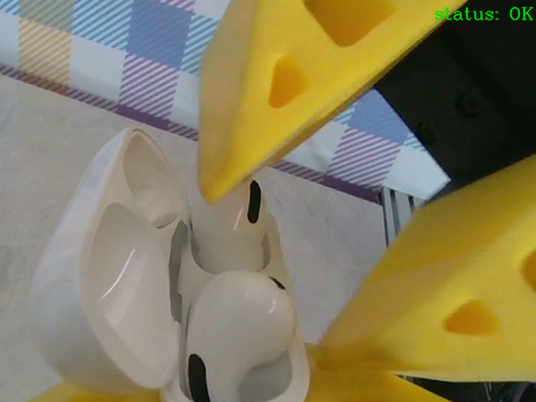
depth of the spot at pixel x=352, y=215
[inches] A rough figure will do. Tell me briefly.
The camera is 26 inches from the spot at pixel x=352, y=215.
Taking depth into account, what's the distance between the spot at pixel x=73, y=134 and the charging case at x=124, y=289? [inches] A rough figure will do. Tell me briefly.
Best guess: 24 inches.
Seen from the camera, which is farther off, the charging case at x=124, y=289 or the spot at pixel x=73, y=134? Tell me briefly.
It's the spot at pixel x=73, y=134.
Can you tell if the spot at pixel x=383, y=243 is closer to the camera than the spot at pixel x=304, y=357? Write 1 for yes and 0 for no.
0
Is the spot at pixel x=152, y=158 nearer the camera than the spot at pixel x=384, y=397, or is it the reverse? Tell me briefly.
The spot at pixel x=384, y=397 is closest.
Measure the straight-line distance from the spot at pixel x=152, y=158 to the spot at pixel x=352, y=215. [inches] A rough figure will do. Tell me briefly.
Estimated: 23 inches.
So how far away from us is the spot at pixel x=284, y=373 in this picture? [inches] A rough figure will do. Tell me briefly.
The camera is 3 inches from the spot at pixel x=284, y=373.
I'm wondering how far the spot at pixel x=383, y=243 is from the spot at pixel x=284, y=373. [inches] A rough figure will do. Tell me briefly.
Close to 23 inches.
